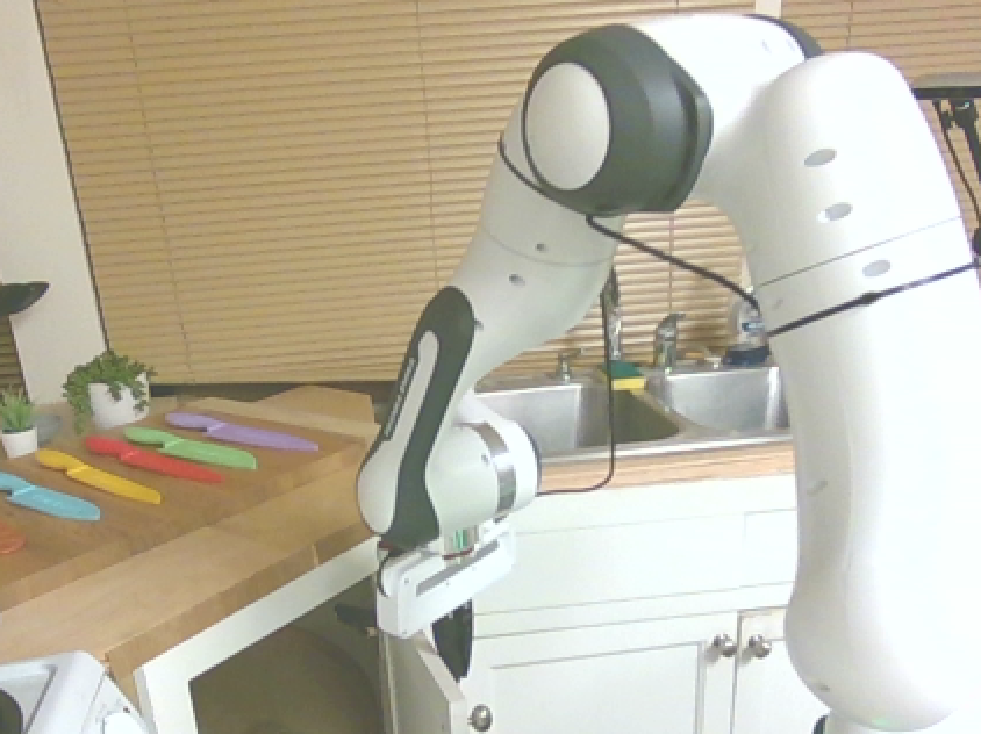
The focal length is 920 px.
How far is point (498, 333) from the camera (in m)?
0.72
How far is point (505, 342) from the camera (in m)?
0.72
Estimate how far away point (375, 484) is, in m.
0.83
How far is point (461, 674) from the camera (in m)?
1.05
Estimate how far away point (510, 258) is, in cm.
69.0
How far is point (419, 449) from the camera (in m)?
0.78
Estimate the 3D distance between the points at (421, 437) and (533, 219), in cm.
20.0
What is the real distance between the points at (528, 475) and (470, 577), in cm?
19.4
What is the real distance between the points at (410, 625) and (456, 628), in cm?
8.7
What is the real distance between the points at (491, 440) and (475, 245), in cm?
20.2
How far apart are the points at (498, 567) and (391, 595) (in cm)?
16.6
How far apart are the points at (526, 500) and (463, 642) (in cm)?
23.2
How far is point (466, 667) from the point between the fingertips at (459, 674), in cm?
1.5
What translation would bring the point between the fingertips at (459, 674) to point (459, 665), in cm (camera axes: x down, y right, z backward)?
-1.4, -0.1, 1.9
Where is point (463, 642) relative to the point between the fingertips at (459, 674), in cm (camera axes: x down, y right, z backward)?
-4.1, 0.4, 2.1
